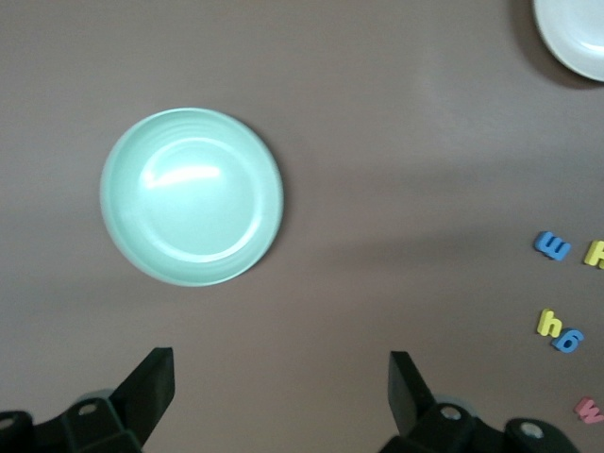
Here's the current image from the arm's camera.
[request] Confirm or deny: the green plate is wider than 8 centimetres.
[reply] yes
